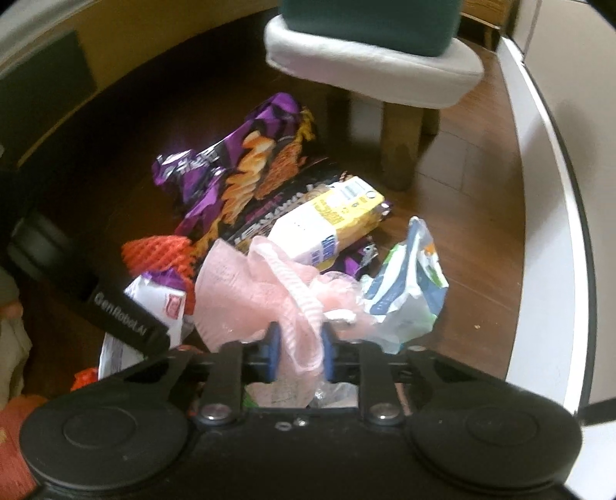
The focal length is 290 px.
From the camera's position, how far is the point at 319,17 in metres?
0.198

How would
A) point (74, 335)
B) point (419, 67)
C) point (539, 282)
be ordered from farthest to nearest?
point (74, 335), point (539, 282), point (419, 67)

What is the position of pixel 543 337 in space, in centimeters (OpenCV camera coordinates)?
(21.3, 6.8, 18.5)

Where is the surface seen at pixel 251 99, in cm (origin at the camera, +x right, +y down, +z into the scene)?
(-10.0, -29.8, 46.0)

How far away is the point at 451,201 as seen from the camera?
1.090 ft

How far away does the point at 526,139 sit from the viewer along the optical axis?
36.1 centimetres

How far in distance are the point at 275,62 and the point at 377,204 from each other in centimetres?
18.6

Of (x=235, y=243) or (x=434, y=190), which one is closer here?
(x=235, y=243)

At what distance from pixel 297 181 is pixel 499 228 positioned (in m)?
0.268

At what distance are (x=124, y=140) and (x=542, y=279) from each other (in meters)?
0.688

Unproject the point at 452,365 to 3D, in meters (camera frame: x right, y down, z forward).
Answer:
(0.045, 0.032, 0.076)

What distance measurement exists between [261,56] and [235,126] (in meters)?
0.312

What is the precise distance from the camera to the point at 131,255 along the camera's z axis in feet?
0.769

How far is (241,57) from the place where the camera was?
22.57 inches

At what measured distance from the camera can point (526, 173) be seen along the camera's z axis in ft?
1.117

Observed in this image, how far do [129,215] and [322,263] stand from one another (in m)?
0.284

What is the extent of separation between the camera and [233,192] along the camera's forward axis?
252 mm

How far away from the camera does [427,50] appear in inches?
7.65

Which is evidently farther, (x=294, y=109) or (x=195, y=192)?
(x=294, y=109)

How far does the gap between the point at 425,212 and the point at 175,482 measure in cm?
35.0

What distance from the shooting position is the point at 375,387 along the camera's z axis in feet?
0.220

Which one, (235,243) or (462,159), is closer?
(235,243)

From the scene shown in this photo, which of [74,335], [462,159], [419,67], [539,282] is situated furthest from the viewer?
[462,159]
